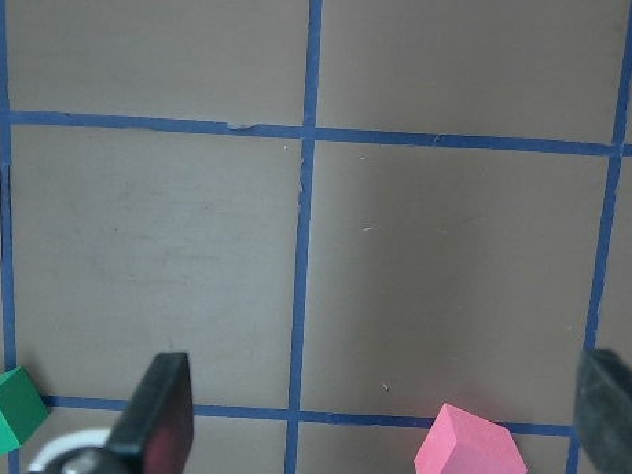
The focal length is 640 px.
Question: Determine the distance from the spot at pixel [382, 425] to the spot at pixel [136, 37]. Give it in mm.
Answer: Roughly 370mm

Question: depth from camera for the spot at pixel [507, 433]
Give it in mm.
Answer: Roughly 535mm

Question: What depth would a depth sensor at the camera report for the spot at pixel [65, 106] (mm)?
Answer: Roughly 500mm

